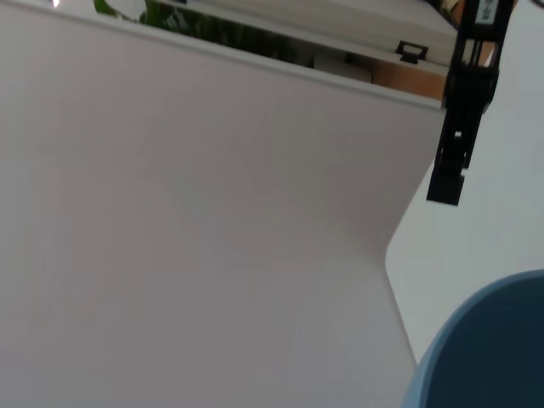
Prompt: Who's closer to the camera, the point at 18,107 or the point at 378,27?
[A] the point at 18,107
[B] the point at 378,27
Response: A

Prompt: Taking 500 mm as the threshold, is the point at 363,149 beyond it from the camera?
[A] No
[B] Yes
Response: B

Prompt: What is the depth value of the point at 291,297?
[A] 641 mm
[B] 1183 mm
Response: A

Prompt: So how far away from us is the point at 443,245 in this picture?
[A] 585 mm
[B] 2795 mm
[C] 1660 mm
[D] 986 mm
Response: A

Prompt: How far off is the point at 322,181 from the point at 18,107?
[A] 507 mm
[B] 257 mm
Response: A

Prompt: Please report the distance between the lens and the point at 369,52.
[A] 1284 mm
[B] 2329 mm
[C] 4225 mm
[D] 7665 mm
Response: B

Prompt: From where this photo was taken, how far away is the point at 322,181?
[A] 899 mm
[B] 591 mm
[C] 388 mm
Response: A

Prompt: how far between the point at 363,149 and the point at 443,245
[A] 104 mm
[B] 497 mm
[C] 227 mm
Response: B

